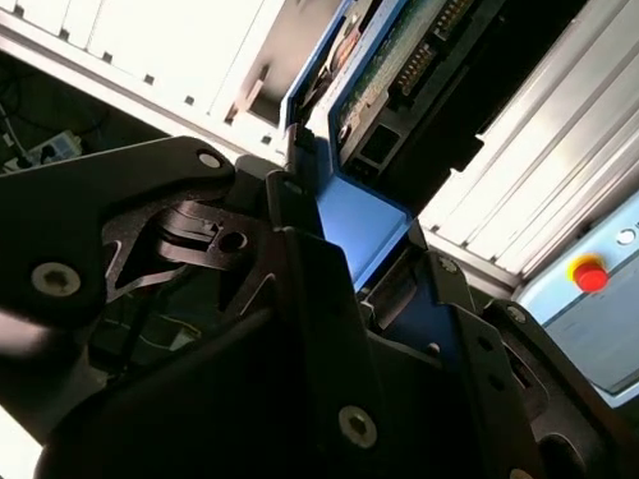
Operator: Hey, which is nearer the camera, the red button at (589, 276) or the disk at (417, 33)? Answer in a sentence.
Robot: It looks like the disk is nearer.
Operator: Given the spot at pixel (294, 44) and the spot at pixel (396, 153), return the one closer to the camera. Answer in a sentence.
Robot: Pretty sure it's the spot at pixel (396, 153).
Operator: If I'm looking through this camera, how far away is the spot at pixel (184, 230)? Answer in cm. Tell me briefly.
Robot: 10.6 cm, roughly.
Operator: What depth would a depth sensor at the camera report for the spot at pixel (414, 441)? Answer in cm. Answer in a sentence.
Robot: The spot at pixel (414, 441) sits about 7.8 cm away.
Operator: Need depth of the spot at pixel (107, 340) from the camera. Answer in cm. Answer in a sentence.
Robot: It's about 171.3 cm away.
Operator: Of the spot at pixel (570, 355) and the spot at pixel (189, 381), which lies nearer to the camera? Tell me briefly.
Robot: Going with the spot at pixel (189, 381).
